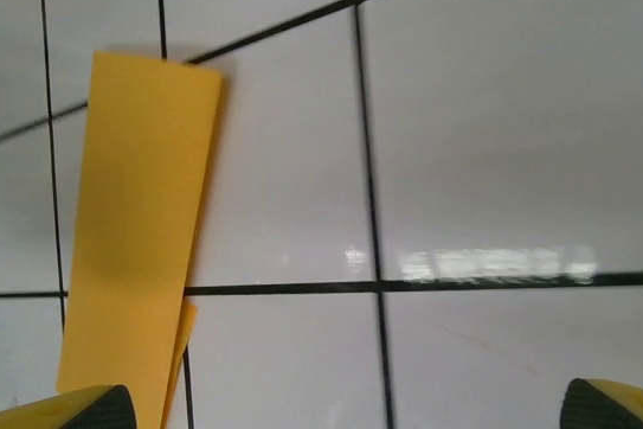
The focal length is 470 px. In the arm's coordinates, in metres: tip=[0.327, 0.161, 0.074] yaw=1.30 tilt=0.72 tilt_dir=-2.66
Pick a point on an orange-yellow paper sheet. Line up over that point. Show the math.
Orange-yellow paper sheet: at (152, 110)
Spot straight below the gripper: (451, 348)
Gap right in the image ≈ -0.137 m
Gap up in the image ≈ 0.099 m
Image right, in the arm's axes = (cos(yaw), sin(yaw)) = (cos(1.30), sin(1.30)) = (0.267, 0.964)
Image up, in the arm's axes = (-sin(yaw), cos(yaw)) = (-0.964, 0.267)
Move = gap right * image right + gap up * image up = -0.137 * (0.267, 0.964) + 0.099 * (-0.964, 0.267) = (-0.132, -0.106) m
Target = tip + move = (0.327, 0.161) + (-0.132, -0.106) = (0.195, 0.055) m
Distance to move = sqrt((-0.132)^2 + (-0.106)^2) = 0.169 m
Lined up before the move (within 0.02 m)? 0.169 >= 0.02, so no
